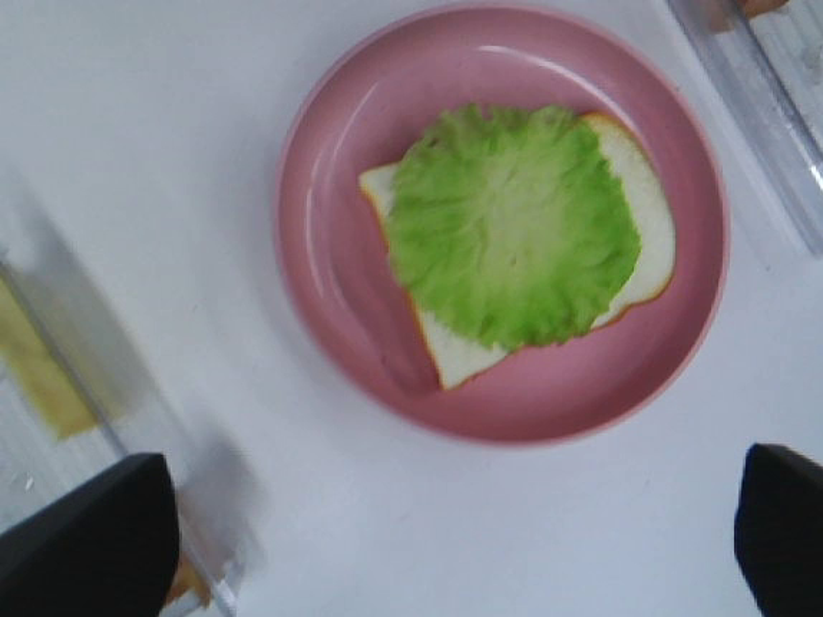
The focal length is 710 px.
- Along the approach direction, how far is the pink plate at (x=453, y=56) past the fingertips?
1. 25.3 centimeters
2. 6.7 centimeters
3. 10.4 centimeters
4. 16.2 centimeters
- 1. 25.3 centimeters
